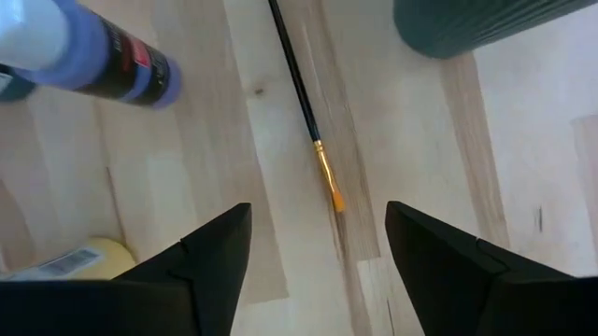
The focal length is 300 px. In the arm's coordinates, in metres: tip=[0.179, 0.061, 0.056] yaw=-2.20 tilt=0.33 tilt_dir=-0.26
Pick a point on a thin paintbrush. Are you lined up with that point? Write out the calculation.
Thin paintbrush: pixel (304, 103)
Spot straight below the gripper: (330, 190)
Gap right in the picture ≈ -0.016 m
Gap up in the picture ≈ 0.050 m
Picture right, in the arm's axes = (cos(yaw), sin(yaw)) = (cos(-2.20), sin(-2.20)) = (-0.589, -0.808)
Picture up, in the arm's axes = (-sin(yaw), cos(yaw)) = (0.808, -0.589)
Move = gap right × picture right + gap up × picture up = -0.016 × (-0.589, -0.808) + 0.050 × (0.808, -0.589) = (0.050, -0.017) m
Target = tip + move = (0.179, 0.061) + (0.050, -0.017) = (0.229, 0.044) m
Length of the move = √(0.050² + (-0.017)²) = 0.053 m
Lined up (within 0.02 m)? 0.053 ≥ 0.02, so no
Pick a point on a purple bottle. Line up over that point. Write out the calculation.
Purple bottle: pixel (103, 56)
Spot straight below the gripper: (330, 190)
Gap right in the picture ≈ -0.087 m
Gap up in the picture ≈ 0.059 m
Picture right, in the arm's axes = (cos(yaw), sin(yaw)) = (cos(-2.20), sin(-2.20)) = (-0.589, -0.808)
Picture up, in the arm's axes = (-sin(yaw), cos(yaw)) = (0.808, -0.589)
Move = gap right × picture right + gap up × picture up = -0.087 × (-0.589, -0.808) + 0.059 × (0.808, -0.589) = (0.099, 0.036) m
Target = tip + move = (0.179, 0.061) + (0.099, 0.036) = (0.278, 0.097) m
Length of the move = √(0.099² + 0.036²) = 0.105 m
Already lined up (within 0.02 m)? 0.105 ≥ 0.02, so no
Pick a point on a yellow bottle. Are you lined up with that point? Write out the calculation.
Yellow bottle: pixel (64, 266)
Spot straight below the gripper: (330, 190)
Gap right in the picture ≈ -0.131 m
Gap up in the picture ≈ -0.035 m
Picture right, in the arm's axes = (cos(yaw), sin(yaw)) = (cos(-2.20), sin(-2.20)) = (-0.589, -0.808)
Picture up, in the arm's axes = (-sin(yaw), cos(yaw)) = (0.808, -0.589)
Move = gap right × picture right + gap up × picture up = -0.131 × (-0.589, -0.808) + (-0.035) × (0.808, -0.589) = (0.049, 0.126) m
Target = tip + move = (0.179, 0.061) + (0.049, 0.126) = (0.228, 0.187) m
Length of the move = √(0.049² + 0.126²) = 0.135 m
Lined up (within 0.02 m)? 0.135 ≥ 0.02, so no
